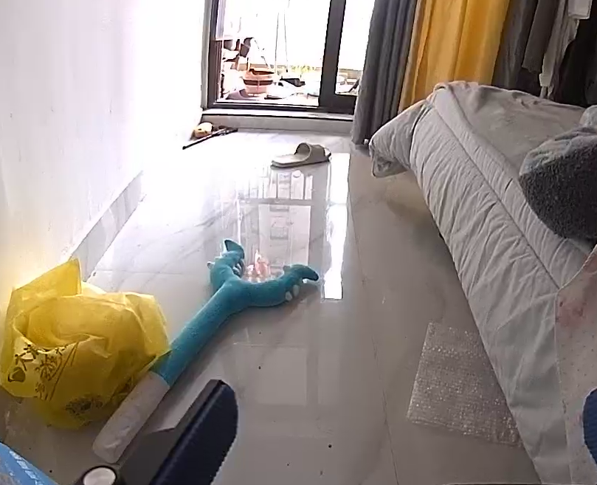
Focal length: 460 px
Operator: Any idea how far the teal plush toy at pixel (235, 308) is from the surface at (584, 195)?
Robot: Just about 732 mm.
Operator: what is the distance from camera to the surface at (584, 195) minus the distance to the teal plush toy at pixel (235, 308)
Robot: Looks like -570 mm.
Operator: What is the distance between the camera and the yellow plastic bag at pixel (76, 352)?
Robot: Its depth is about 649 mm.
